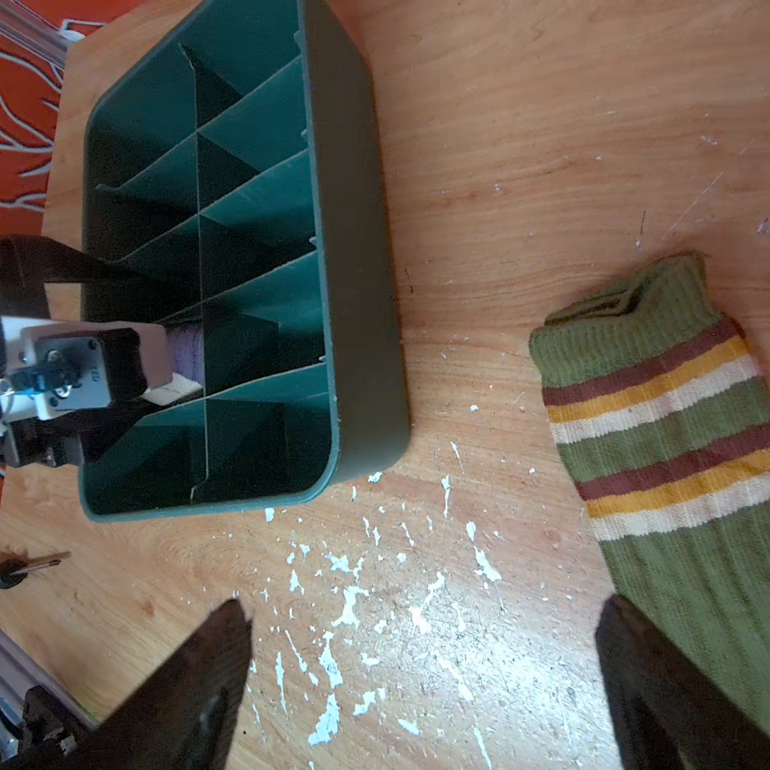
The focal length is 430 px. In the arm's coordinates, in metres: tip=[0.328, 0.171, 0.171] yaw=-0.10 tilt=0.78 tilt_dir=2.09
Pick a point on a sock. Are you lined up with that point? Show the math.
Sock: pixel (673, 447)
Where the gripper would land if lowered straight down: (568, 513)
Gap right in the picture ~ 0.050 m
Gap up in the picture ~ 0.032 m
Picture right, in the arm's axes = (cos(yaw), sin(yaw)) = (cos(-0.10), sin(-0.10)) = (0.995, -0.100)
Picture up, in the arm's axes = (-sin(yaw), cos(yaw)) = (0.100, 0.995)
Move = gap right * picture right + gap up * picture up = 0.050 * (0.995, -0.100) + 0.032 * (0.100, 0.995) = (0.053, 0.027) m
Target = tip + move = (0.328, 0.171) + (0.053, 0.027) = (0.381, 0.198) m
Length of the move = sqrt(0.053**2 + 0.027**2) = 0.059 m
Lined up (within 0.02 m)? 0.059 >= 0.02, so no
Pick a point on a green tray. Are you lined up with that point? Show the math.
Green tray: pixel (232, 151)
Where the gripper would land if lowered straight down: (568, 513)
Gap right in the picture ~ -0.213 m
Gap up in the picture ~ 0.231 m
Picture right, in the arm's axes = (cos(yaw), sin(yaw)) = (cos(-0.10), sin(-0.10)) = (0.995, -0.100)
Picture up, in the arm's axes = (-sin(yaw), cos(yaw)) = (0.100, 0.995)
Move = gap right * picture right + gap up * picture up = -0.213 * (0.995, -0.100) + 0.231 * (0.100, 0.995) = (-0.189, 0.251) m
Target = tip + move = (0.328, 0.171) + (-0.189, 0.251) = (0.139, 0.422) m
Length of the move = sqrt((-0.189)**2 + 0.251**2) = 0.314 m
Lined up (within 0.02 m)? 0.314 >= 0.02, so no
